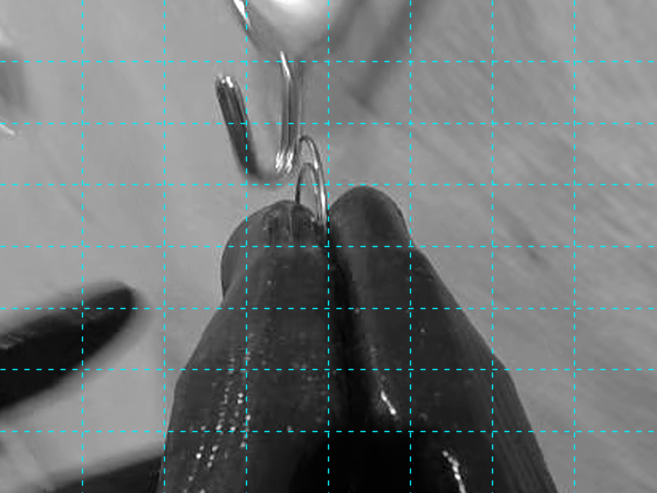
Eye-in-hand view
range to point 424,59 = 10.7 cm
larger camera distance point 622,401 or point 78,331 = point 78,331
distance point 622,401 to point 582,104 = 5.3 cm
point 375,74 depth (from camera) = 11.6 cm
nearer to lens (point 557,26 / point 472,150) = point 557,26
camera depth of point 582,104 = 9.1 cm
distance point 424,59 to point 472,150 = 1.7 cm
